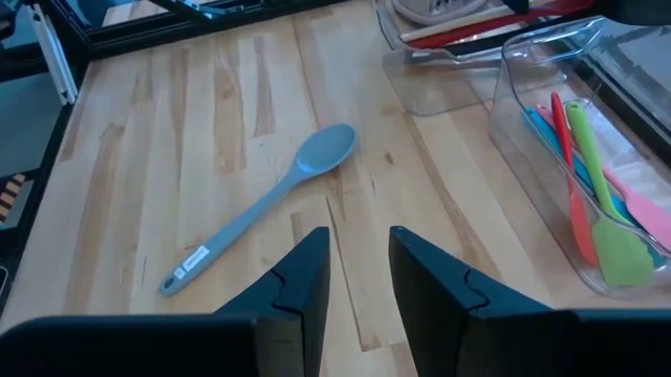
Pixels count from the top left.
How far am I from the spoon at 327,147, measured at the fingertips?
312 millimetres.
How far am I from the spatula at 625,260, measured at the fingertips?
318 millimetres.
